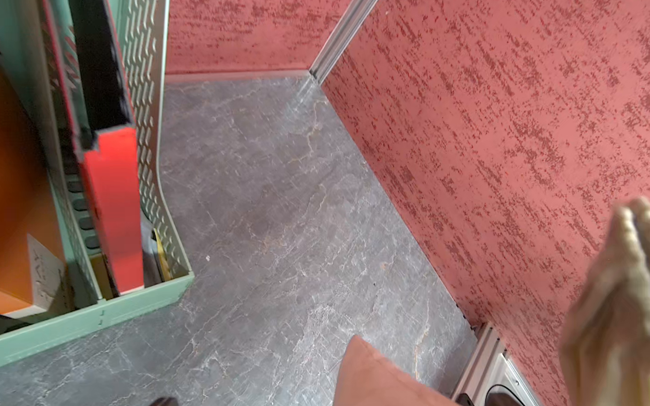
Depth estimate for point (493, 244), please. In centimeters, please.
It's about 69.7 centimeters away.
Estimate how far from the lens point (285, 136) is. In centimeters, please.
The camera is 65.1 centimeters from point (285, 136).
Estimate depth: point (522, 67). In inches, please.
About 23.0 inches from the camera.
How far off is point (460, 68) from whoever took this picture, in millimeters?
About 652 millimeters from the camera.
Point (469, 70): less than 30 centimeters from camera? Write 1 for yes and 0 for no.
0
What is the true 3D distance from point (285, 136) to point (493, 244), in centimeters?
~50.5 centimeters
